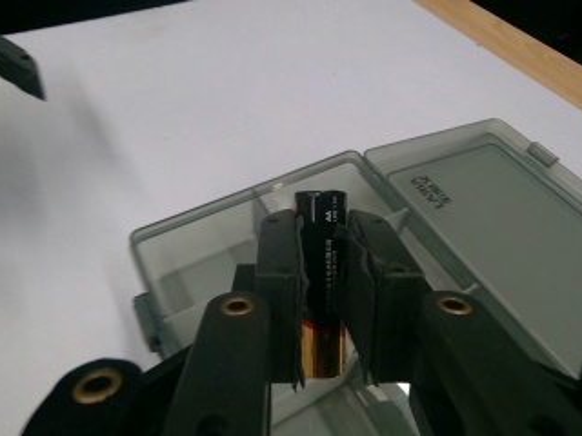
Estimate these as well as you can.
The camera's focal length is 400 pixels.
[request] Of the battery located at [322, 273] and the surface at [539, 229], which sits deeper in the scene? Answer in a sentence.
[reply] The surface at [539, 229] lies farther out.
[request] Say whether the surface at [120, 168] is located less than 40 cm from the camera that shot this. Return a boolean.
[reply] True
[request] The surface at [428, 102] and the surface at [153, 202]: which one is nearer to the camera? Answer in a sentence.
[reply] The nearer one is the surface at [153, 202].
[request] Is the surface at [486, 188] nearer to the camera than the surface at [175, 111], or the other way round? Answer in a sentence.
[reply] That's the surface at [486, 188].
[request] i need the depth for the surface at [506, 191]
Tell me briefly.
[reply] Somewhere near 26 cm.
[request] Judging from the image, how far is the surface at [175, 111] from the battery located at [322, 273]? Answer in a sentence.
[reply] The distance is about 25 cm.
